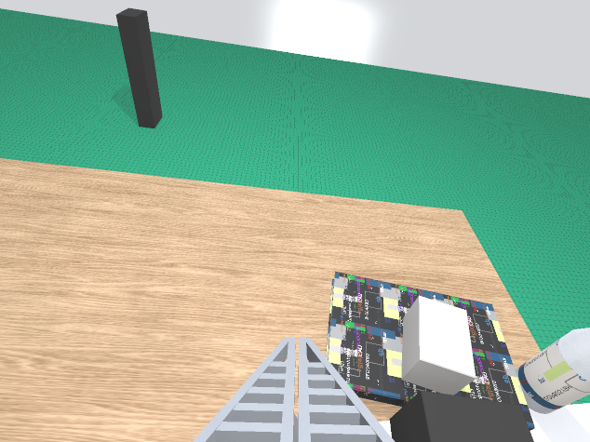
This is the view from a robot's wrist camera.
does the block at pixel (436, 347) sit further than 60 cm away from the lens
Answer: No
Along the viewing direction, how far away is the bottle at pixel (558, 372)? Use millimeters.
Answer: 310 mm
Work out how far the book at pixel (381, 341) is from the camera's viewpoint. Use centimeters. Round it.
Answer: 36 cm
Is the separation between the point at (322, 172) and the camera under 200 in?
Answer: Yes
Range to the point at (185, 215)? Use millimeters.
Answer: 490 mm
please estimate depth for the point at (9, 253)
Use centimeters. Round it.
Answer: 40 cm
